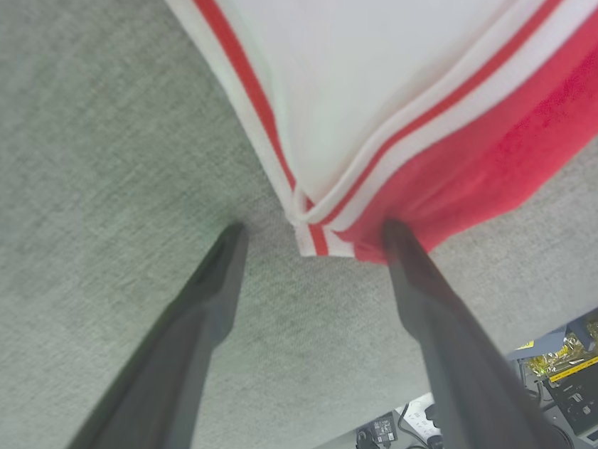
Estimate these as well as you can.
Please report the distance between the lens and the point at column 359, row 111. 80 millimeters.
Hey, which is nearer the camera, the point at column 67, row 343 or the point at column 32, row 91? The point at column 32, row 91.
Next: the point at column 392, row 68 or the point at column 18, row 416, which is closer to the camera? The point at column 392, row 68.
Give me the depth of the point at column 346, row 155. 86 millimeters.
